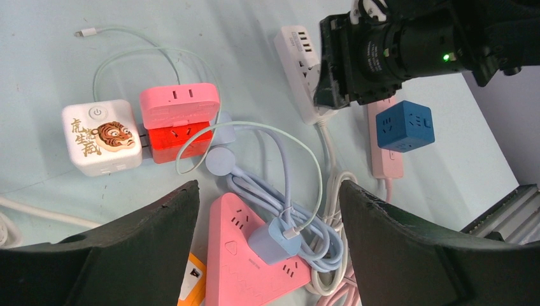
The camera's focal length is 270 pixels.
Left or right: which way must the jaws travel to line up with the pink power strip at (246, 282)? left
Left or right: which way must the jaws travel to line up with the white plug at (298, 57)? right
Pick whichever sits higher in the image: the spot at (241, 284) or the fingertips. the fingertips
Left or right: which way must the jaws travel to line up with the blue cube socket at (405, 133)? right
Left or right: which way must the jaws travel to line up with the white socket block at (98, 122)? left
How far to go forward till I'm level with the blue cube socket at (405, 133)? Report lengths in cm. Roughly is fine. 20 centimetres
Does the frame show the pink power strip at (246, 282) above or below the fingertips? below
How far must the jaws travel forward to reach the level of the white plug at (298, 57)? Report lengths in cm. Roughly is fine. 31 centimetres
